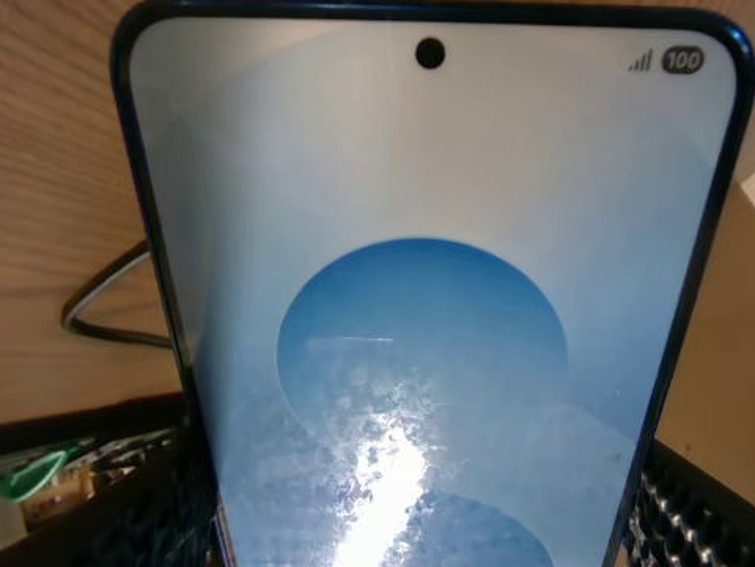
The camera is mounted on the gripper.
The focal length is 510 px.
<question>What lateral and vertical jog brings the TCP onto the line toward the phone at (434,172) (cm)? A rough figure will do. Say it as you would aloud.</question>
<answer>right by zero centimetres; up by six centimetres</answer>
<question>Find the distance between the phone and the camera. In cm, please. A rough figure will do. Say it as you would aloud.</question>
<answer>six centimetres</answer>
